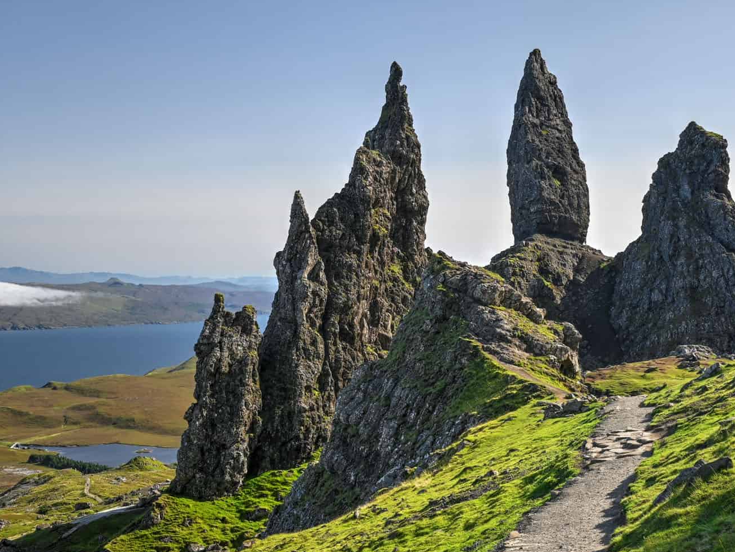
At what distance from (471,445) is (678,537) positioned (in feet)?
136

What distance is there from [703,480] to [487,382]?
5130 cm

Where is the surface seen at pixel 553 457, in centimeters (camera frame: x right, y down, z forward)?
(1310, 1309, 4795)

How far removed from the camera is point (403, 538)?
141ft

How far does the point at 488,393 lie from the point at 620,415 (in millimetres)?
18722

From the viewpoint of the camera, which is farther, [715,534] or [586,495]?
[586,495]

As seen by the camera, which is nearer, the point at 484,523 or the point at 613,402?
the point at 484,523

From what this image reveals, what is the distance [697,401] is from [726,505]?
3361 centimetres

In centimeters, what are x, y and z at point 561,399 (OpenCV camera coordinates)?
(2108, 1392, 7433)

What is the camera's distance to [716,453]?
110ft

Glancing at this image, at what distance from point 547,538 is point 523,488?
36.4 feet

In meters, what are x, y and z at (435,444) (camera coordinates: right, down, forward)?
(7.37, 19.01, 74.10)

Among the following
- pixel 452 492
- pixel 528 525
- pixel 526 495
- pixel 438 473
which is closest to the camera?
pixel 528 525

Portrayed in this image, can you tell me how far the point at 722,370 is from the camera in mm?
72314

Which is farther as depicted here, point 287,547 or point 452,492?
point 287,547

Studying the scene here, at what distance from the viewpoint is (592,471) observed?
136ft

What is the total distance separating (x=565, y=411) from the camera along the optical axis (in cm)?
6610

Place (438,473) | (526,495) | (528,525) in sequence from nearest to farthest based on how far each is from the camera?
(528,525) → (526,495) → (438,473)

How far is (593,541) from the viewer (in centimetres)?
2998

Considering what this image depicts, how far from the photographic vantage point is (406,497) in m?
56.0

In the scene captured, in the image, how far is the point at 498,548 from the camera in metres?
31.5

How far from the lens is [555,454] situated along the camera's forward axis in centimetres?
4883

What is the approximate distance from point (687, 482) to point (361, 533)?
27215mm
